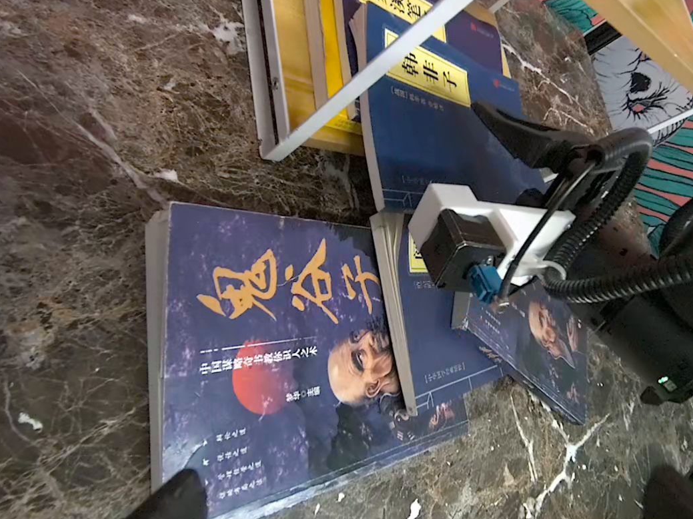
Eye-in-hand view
The spot at (x=214, y=79) is at a depth of 305 mm.
The segment joining the spot at (x=533, y=203) and the yellow-label paperback at pixel (x=418, y=154) has a length of 85 mm.
The segment joining the spot at (x=692, y=446) and the spot at (x=214, y=79) has a length of 750 mm.
The camera is separated from the yellow-label paperback at pixel (x=418, y=154) by 300 mm.
In the real scene, the spot at (x=307, y=480) and the spot at (x=429, y=412) are separated by 99 mm, point to point.
Comparing the spot at (x=540, y=68) and the spot at (x=307, y=480), the smaller distance from the camera belongs to the spot at (x=307, y=480).
The distance between the lens and the spot at (x=429, y=412) is 317 mm.
